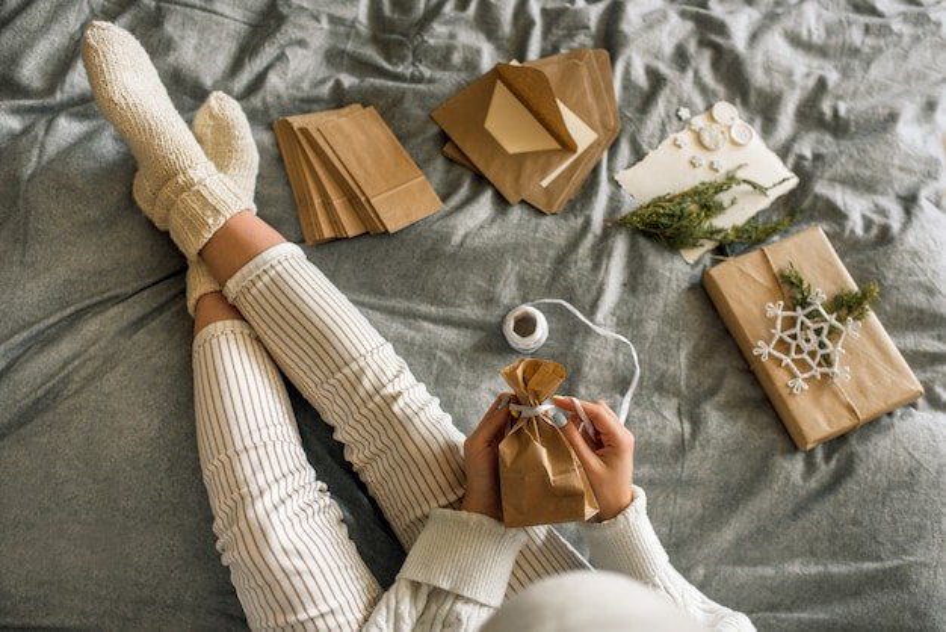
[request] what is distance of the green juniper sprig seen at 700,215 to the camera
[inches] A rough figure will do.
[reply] 46
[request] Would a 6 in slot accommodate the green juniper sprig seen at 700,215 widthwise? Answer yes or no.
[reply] Yes.
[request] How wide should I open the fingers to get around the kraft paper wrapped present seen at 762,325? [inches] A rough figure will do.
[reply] 6
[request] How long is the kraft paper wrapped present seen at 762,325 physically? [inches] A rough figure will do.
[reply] 9
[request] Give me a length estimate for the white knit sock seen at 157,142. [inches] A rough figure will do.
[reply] 10
